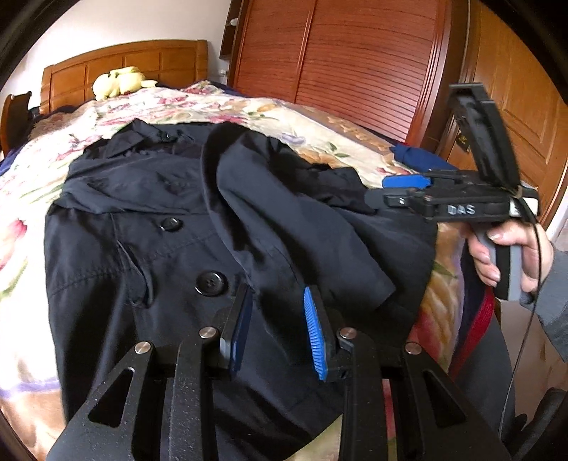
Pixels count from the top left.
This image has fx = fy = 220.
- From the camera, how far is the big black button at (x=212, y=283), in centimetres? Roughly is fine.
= 16
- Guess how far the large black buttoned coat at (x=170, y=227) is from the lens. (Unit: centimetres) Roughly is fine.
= 21
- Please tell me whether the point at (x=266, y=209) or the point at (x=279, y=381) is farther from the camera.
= point at (x=266, y=209)
